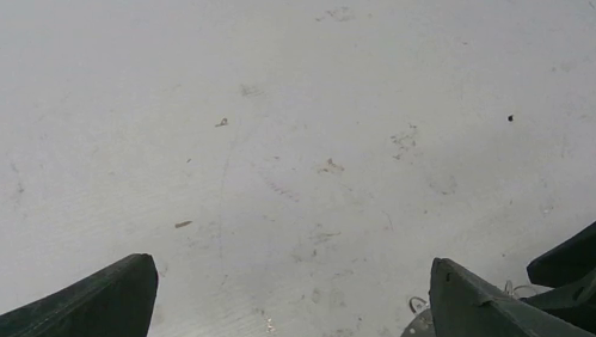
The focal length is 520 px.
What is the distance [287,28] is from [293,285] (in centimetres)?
23.8

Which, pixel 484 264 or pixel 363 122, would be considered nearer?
pixel 484 264

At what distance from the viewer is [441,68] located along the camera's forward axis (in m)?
0.474

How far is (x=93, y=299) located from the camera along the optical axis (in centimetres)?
10.6

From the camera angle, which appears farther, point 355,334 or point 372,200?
point 372,200

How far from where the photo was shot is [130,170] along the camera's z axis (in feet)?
1.327

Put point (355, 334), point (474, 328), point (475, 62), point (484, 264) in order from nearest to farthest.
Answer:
point (474, 328) → point (355, 334) → point (484, 264) → point (475, 62)

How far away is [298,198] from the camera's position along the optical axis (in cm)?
40.3

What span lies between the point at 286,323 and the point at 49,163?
220mm

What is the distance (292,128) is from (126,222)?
0.151 m

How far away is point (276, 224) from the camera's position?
392 millimetres

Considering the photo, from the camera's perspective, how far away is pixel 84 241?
37.5cm

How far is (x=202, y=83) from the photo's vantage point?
447mm

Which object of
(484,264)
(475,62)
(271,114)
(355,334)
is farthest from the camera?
(475,62)

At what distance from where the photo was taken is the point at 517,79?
1.558 feet

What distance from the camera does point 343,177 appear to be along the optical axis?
415mm

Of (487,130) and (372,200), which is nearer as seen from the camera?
(372,200)

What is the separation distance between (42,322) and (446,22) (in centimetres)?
47.9

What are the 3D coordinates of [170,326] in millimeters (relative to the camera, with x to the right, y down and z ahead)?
(-88, 110, 352)

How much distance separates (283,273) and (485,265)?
0.509ft

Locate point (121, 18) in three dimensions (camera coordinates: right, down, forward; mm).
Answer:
(-157, -132, 472)

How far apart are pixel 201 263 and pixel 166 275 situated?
2.6 centimetres

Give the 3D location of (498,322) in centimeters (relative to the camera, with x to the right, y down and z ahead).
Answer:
(3.7, 2.8, 9.3)
